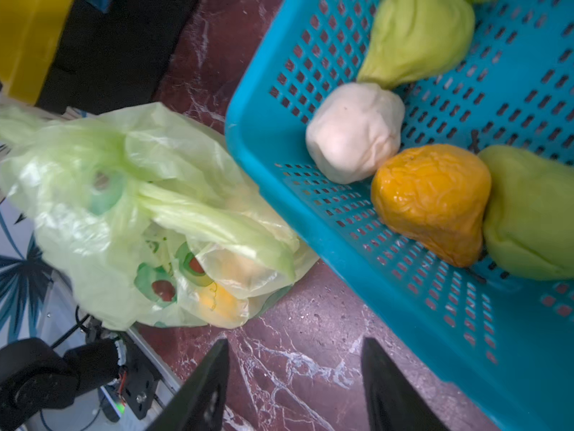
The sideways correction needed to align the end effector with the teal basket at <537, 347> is 0.134m right.
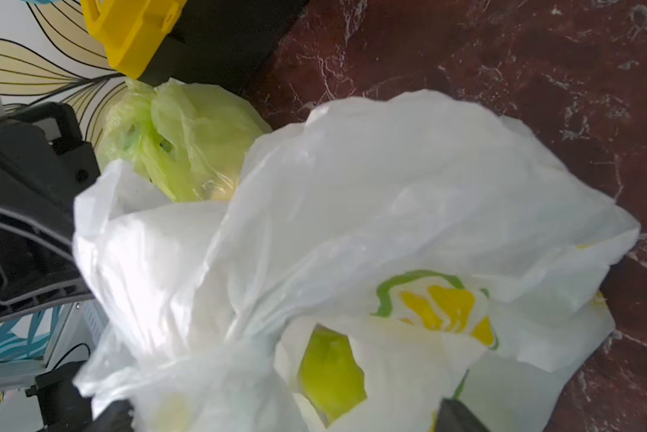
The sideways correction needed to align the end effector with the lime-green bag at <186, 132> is 0.088m left.
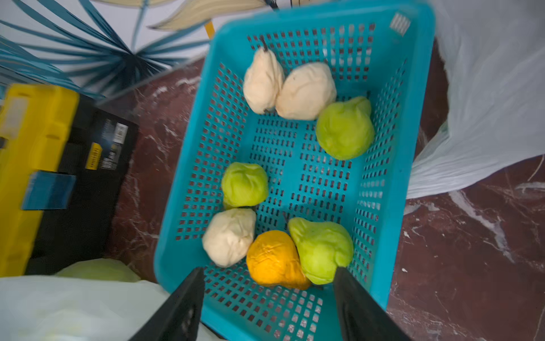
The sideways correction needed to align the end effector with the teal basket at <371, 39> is 0.117m right.
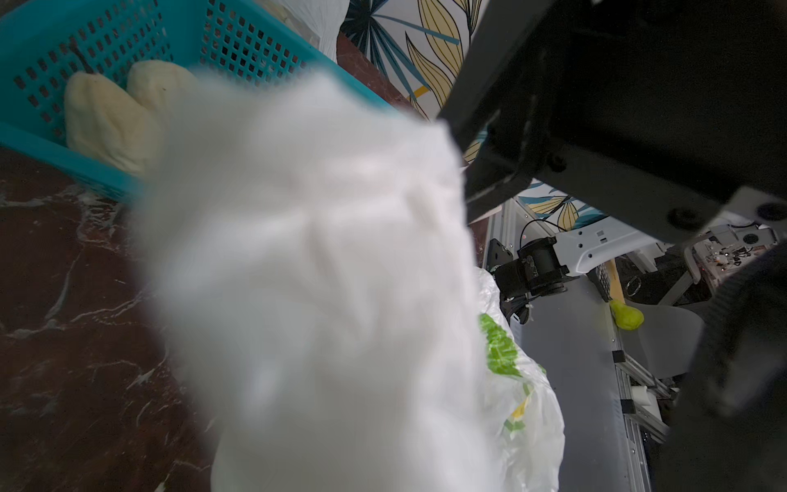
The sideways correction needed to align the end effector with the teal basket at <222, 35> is 0.204m left.
